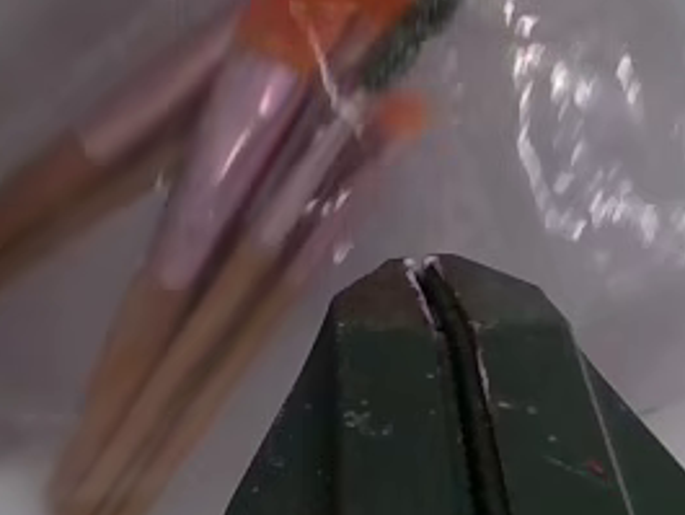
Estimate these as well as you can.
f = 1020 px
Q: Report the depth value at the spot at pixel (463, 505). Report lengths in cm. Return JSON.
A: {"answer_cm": 6.4}
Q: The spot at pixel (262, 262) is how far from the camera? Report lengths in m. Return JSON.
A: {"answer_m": 0.166}
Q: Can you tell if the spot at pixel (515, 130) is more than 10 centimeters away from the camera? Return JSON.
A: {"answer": true}
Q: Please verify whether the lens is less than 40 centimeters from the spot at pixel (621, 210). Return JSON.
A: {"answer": true}
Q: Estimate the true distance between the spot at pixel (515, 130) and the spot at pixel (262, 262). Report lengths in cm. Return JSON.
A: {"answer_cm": 4.7}
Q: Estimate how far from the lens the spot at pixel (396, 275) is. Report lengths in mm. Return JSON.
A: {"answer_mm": 89}
